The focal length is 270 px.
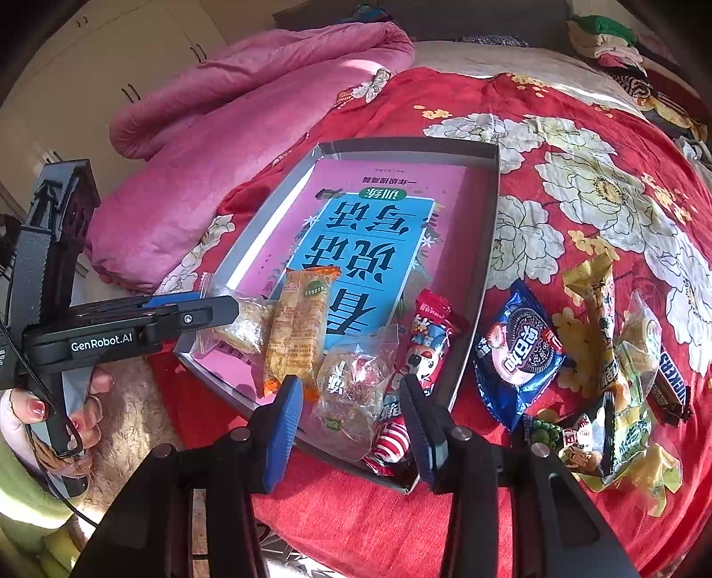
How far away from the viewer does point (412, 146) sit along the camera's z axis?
26.2 centimetres

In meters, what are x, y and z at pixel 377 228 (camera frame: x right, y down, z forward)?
(0.022, -0.075, 0.238)

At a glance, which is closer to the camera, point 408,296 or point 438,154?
point 408,296

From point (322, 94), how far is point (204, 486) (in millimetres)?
597

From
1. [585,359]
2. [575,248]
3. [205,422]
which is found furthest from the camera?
[205,422]

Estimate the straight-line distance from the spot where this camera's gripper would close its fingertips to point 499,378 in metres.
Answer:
0.078

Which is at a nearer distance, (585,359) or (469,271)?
(585,359)

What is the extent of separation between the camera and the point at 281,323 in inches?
7.49

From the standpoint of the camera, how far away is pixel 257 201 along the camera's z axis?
12.66 inches

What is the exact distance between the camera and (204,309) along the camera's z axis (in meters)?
0.156

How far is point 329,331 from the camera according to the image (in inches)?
8.03

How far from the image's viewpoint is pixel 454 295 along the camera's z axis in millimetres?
184

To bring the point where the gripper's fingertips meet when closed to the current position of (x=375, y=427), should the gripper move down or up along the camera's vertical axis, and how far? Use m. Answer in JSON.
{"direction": "down", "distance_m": 0.026}

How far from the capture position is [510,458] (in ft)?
0.210

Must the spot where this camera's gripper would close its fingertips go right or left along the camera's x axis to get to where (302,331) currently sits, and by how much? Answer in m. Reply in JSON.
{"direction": "left", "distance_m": 0.035}

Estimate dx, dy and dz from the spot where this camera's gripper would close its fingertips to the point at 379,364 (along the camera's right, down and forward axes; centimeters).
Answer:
(1.4, -0.7, 2.1)

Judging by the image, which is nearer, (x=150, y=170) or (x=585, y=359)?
(x=585, y=359)

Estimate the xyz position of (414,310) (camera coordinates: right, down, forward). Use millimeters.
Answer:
(44, -1, 190)

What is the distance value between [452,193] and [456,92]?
1.125 ft

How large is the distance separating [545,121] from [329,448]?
1.613ft

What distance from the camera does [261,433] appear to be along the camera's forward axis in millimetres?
78

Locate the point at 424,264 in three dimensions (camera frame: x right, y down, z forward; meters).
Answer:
(0.056, -0.036, 0.204)

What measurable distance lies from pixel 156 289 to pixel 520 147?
529mm

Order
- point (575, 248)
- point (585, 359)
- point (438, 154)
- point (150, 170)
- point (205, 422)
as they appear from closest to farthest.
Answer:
point (585, 359) → point (575, 248) → point (205, 422) → point (438, 154) → point (150, 170)

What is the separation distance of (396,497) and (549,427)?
9.8 centimetres

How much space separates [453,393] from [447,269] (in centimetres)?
10.2

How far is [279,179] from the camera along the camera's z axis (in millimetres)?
305
